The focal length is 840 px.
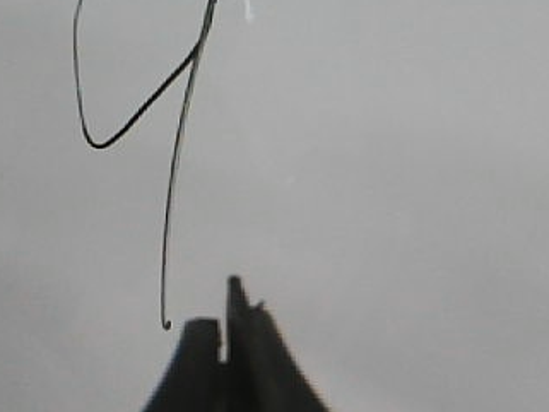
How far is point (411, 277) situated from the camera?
15.22 inches

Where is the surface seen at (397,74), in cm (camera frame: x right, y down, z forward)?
(5.6, -6.0, 38.2)

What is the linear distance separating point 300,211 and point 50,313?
166mm

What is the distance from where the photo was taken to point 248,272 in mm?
423

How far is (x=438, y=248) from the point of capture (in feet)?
1.246

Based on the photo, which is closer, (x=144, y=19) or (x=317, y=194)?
(x=317, y=194)

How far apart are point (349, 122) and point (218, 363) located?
0.995ft

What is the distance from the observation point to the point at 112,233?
45.5 cm

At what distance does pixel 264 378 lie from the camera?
94 millimetres

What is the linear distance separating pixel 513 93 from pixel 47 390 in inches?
11.84

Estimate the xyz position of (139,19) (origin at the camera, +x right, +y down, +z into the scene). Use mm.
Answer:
(-71, -99, 437)

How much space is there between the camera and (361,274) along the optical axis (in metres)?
0.397

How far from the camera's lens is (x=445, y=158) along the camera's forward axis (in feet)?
1.233

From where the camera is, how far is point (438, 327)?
38.3cm

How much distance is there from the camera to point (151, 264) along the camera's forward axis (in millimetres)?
446

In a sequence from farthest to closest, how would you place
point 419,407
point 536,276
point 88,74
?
point 88,74 → point 419,407 → point 536,276

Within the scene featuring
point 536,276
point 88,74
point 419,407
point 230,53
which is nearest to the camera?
point 536,276

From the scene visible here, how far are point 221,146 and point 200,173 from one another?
0.061 feet

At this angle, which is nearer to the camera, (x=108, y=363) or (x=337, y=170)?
(x=337, y=170)

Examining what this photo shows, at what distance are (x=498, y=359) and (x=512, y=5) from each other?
15.0cm

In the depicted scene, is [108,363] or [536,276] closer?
[536,276]

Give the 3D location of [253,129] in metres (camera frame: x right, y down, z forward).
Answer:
(-0.010, -0.038, 0.415)

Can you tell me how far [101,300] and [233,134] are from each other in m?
0.122
